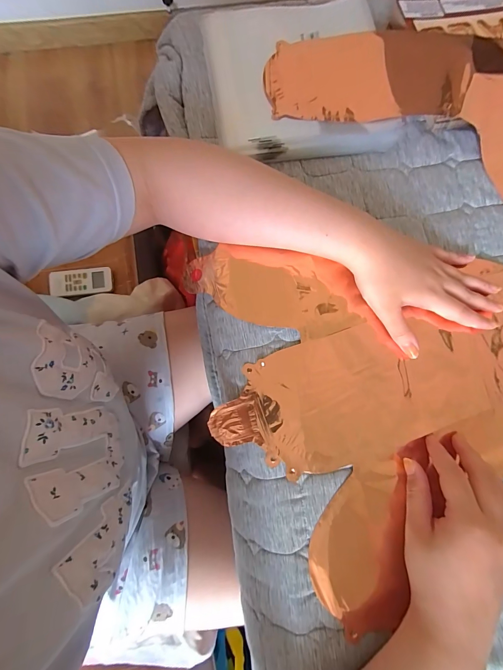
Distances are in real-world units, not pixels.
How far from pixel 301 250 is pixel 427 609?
0.325 meters

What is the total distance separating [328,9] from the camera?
1.340 feet

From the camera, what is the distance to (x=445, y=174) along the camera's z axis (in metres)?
0.392

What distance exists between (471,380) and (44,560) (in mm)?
417

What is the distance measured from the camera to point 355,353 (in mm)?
337

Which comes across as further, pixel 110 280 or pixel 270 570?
pixel 110 280

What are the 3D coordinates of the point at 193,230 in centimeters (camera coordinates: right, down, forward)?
(-6.3, -11.3, 34.2)

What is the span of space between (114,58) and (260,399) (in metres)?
1.628

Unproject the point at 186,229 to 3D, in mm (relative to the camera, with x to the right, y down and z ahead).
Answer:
(-71, -116, 344)

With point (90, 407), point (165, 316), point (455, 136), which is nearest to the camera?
point (90, 407)

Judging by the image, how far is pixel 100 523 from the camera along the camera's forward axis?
294 millimetres

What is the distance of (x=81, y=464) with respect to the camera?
0.306 metres

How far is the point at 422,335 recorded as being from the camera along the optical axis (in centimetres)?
34.2

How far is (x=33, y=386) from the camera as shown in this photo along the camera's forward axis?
0.270 meters

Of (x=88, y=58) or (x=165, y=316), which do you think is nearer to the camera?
(x=165, y=316)

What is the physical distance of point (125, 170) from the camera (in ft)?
0.971

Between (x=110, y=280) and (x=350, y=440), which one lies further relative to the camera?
(x=110, y=280)

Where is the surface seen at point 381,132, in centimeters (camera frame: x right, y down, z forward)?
(15.6, -24.2, 37.7)

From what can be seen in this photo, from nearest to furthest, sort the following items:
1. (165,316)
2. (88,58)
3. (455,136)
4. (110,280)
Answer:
(455,136), (165,316), (110,280), (88,58)

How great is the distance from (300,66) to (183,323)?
0.402 m

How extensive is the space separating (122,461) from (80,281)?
1.479 ft

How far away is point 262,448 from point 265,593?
0.446ft

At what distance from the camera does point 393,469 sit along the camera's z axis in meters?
0.309
